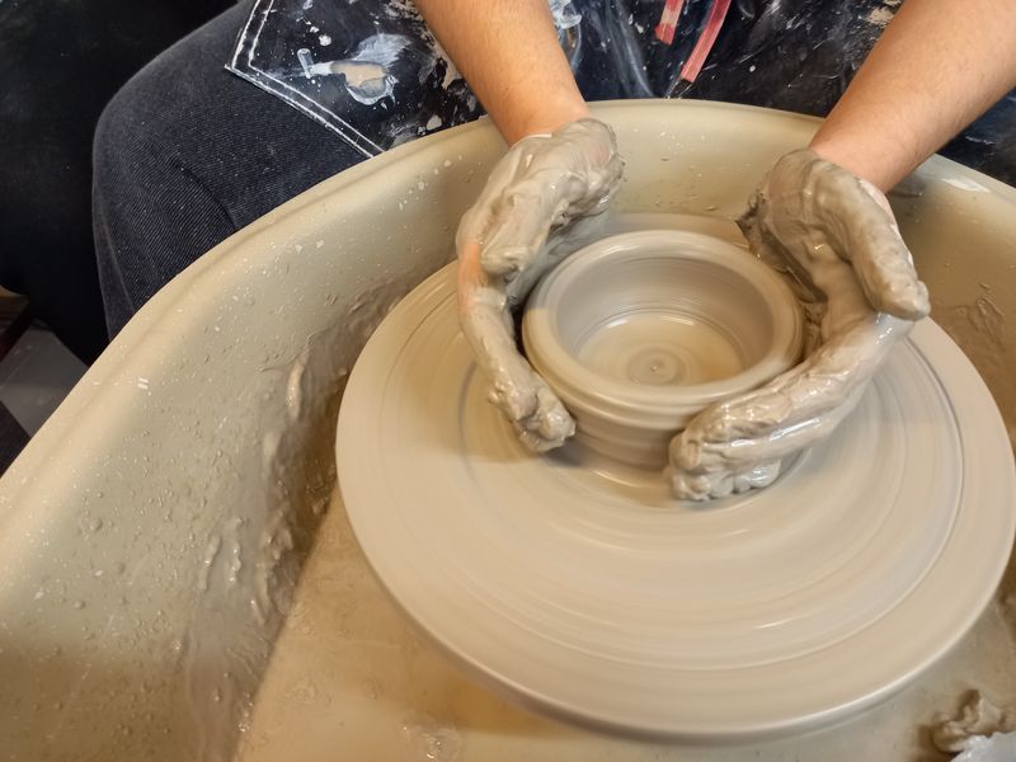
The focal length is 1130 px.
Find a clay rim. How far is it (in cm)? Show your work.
Pixel: (647, 395)
Edge pixels: (522, 342), (799, 311)
Span in the image = sqrt((799 - 522)**2 + (342 - 311)**2) = 279 px
Actual span ~ 11.8 cm
Distance from the camera = focal length * actual span / span in the image = 1130 * 11.8 / 279 = 47.8 cm
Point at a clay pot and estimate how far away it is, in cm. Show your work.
Pixel: (657, 337)
Edge pixels: (535, 367), (794, 299)
Span in the image = sqrt((794 - 535)**2 + (367 - 299)**2) = 268 px
Actual span ~ 12.5 cm
Distance from the camera = focal length * actual span / span in the image = 1130 * 12.5 / 268 = 52.7 cm
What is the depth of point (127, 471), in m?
0.483
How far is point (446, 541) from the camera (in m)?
0.475
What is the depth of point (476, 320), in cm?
47.9
